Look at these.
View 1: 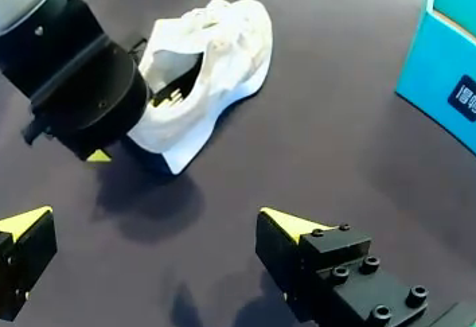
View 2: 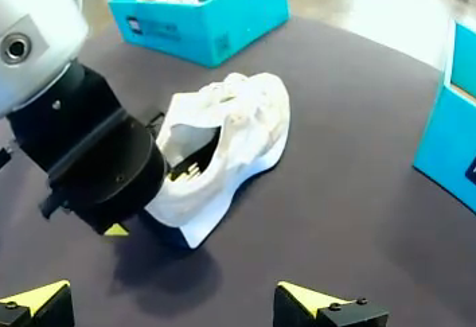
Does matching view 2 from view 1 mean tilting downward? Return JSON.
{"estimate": "no"}
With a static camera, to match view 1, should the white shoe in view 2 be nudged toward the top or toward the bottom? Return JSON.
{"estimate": "toward the top"}
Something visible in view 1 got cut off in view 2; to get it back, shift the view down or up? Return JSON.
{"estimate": "down"}
